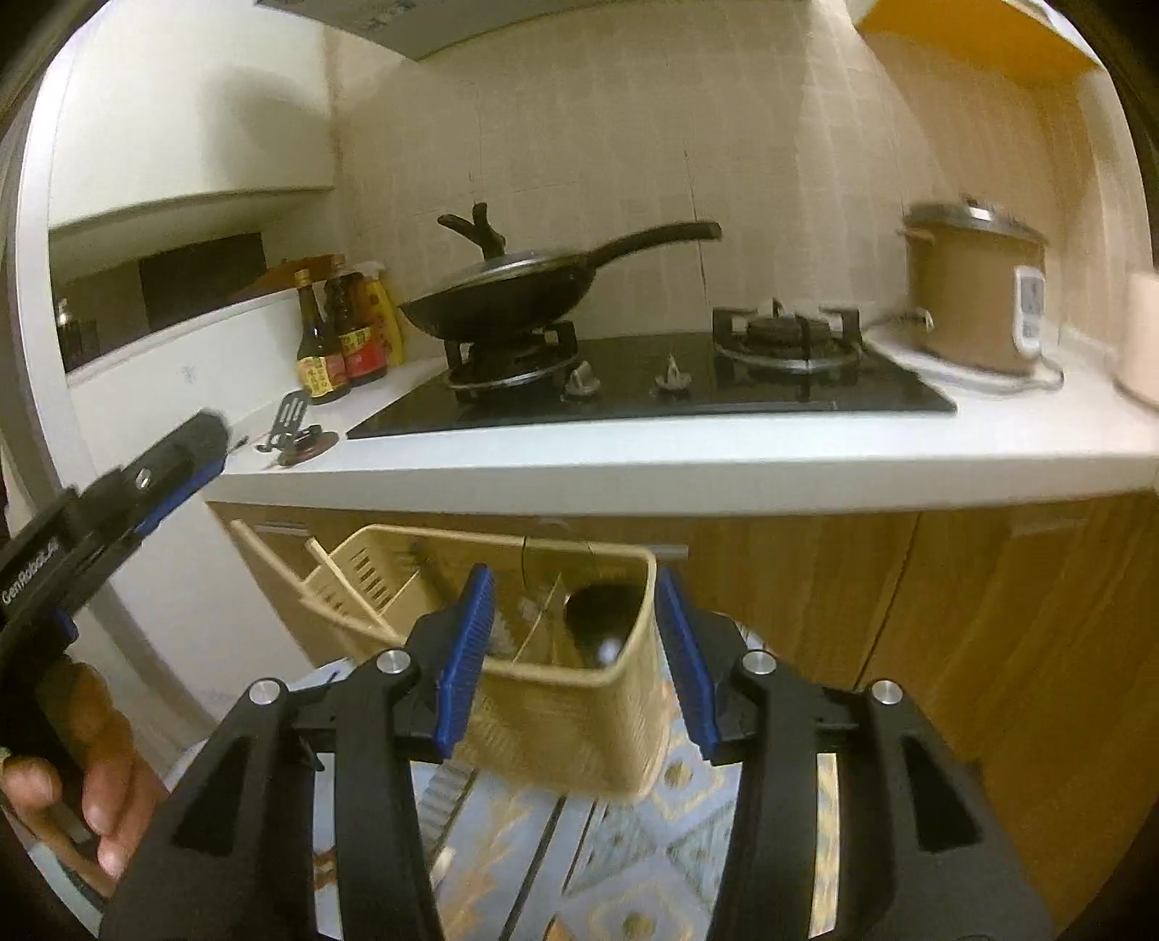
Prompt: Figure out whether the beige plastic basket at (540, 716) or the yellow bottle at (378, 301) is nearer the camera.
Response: The beige plastic basket is the nearer one.

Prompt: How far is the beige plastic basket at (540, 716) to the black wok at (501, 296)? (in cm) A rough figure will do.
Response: The distance is about 48 centimeters.

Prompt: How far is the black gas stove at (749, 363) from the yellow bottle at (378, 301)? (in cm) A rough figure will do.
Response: Roughly 81 centimeters in a straight line.

